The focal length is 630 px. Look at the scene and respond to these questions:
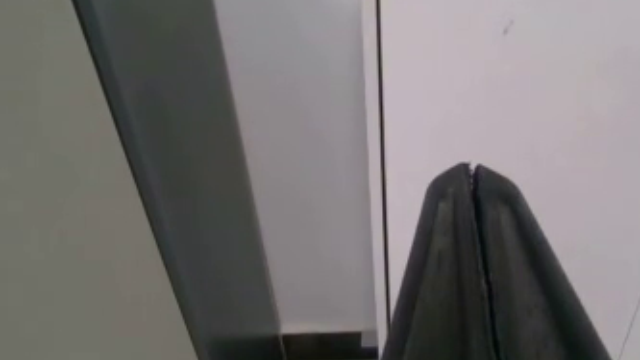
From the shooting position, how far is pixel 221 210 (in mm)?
692

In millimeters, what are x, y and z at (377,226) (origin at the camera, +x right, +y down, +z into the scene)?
(46, 37, 502)

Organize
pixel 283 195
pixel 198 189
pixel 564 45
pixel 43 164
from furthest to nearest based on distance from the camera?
pixel 283 195 > pixel 198 189 > pixel 43 164 > pixel 564 45

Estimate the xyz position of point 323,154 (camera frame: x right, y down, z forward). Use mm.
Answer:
(6, -30, 794)

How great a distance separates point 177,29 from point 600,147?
0.36 metres

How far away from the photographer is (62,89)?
0.44 meters

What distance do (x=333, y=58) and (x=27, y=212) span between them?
0.35 meters

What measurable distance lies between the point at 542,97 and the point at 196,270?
1.135ft

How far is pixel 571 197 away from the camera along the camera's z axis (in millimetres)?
475

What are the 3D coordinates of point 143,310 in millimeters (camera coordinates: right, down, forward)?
(-151, 115, 579)

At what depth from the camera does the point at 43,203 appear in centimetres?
50.8

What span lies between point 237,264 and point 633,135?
45.9 centimetres

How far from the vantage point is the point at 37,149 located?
47.8 cm

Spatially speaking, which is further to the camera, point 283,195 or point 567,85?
point 283,195

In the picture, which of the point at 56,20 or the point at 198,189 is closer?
the point at 56,20

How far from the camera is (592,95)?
418mm

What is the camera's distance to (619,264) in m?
0.52

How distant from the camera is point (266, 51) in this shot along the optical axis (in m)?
0.72

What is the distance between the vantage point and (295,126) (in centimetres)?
77.3

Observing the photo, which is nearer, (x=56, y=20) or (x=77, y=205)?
(x=56, y=20)

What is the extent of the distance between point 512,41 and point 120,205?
0.31 meters

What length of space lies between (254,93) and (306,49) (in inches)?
3.29

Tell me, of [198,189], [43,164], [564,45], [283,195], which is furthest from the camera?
[283,195]
